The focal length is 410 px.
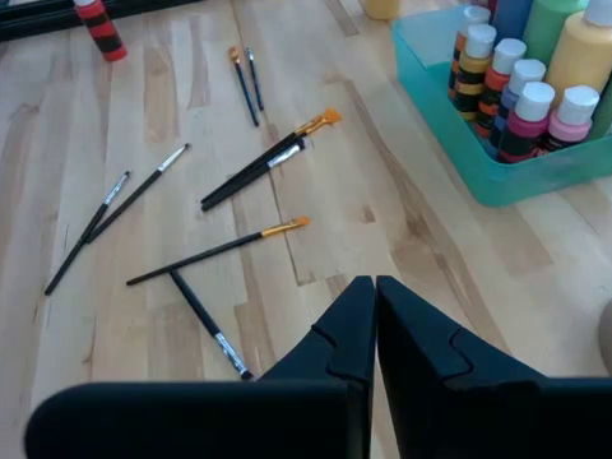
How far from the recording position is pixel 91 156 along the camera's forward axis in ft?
1.626

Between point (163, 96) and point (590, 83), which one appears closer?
point (590, 83)

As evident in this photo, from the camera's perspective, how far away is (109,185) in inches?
18.26

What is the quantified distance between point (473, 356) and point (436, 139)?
16.27 inches

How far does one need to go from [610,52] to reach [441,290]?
22.9 centimetres

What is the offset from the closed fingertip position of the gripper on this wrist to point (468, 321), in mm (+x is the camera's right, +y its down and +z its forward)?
(110, 56, 211)

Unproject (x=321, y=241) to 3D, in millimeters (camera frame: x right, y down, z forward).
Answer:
(15, 11, 383)

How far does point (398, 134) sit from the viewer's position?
1.485 feet

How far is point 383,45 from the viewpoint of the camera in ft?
1.824

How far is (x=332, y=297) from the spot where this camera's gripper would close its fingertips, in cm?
24.4

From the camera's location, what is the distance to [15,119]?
21.85 inches

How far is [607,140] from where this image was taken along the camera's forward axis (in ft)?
1.085

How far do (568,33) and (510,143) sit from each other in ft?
0.314

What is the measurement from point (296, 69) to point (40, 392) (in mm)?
442

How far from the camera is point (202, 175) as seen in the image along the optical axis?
1.487 ft

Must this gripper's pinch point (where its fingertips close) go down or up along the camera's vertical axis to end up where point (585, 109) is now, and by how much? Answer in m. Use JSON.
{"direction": "up", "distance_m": 0.113}

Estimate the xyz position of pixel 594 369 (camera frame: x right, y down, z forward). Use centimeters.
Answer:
(21.3, 10.3, 28.5)

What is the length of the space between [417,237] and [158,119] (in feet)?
1.142

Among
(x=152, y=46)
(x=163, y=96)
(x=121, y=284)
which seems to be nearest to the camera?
(x=121, y=284)

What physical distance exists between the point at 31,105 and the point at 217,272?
395mm

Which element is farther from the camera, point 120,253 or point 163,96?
point 163,96

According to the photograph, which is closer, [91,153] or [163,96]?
[91,153]

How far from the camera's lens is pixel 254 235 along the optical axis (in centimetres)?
39.3

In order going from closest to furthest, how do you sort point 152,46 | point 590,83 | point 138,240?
point 590,83
point 138,240
point 152,46

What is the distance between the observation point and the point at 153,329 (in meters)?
0.355

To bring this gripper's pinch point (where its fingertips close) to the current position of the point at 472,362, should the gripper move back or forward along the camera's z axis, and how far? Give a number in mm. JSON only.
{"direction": "back", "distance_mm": 47}

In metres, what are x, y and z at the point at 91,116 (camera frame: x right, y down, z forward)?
(-0.268, -0.142, 0.540)
